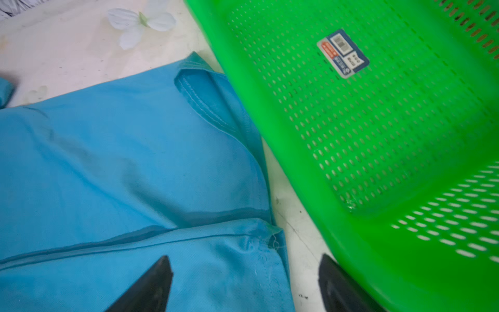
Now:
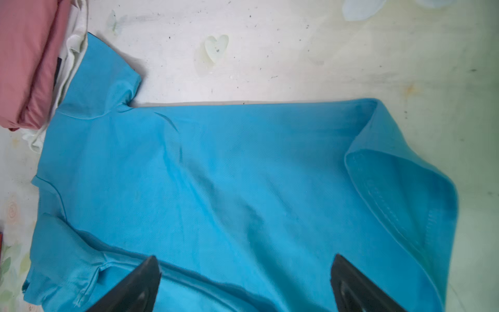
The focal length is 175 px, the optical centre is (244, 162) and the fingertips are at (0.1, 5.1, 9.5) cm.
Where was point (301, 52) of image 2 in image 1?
[102, 77]
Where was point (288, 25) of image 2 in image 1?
[89, 64]
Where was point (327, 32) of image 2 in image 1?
[115, 60]
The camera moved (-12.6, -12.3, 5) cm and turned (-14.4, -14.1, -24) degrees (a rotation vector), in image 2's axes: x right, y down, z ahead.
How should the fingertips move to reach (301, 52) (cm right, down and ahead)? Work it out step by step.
Same point in image 1: (102, 77)
Lens distortion: small
With the camera's turn undone = (102, 77) rotated by (14.4, 14.1, 24) degrees = (197, -16)
Shift in x = 197 - 301 = -104 px
Pixels from centre = 197 - 244 = -47 px
Depth = (focal length · move right - pixels from centre · move ahead) / shift = (175 · (-12.6) - (-47) · 5) / (-104) = (-2205 - (-235)) / (-104) = -1970 / (-104) = 18.9 cm
Right of the camera ≈ 6.1 cm
Down from the camera ≈ -11.2 cm
From the fingertips = (right, down, depth) - fingertips = (6.1, -11.2, 18.9) - (0.1, 5.1, 9.5) = (6.0, -16.3, 9.4) cm
Would the fingertips close on that exact spot? no
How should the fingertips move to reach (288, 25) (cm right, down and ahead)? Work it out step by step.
Same point in image 1: (89, 64)
Lens distortion: small
With the camera's turn undone = (89, 64) rotated by (14.4, 14.1, 24) degrees = (190, -36)
Shift in x = 190 - 288 = -98 px
Pixels from centre = 190 - 244 = -54 px
Depth = (focal length · move right - pixels from centre · move ahead) / shift = (175 · (-12.6) - (-54) · 5) / (-98) = (-2205 - (-270)) / (-98) = -1935 / (-98) = 19.7 cm
Right of the camera ≈ 4.9 cm
Down from the camera ≈ -14.5 cm
From the fingertips = (right, down, depth) - fingertips = (4.9, -14.5, 19.7) - (0.1, 5.1, 9.5) = (4.8, -19.6, 10.2) cm
Would the fingertips close on that exact spot? no
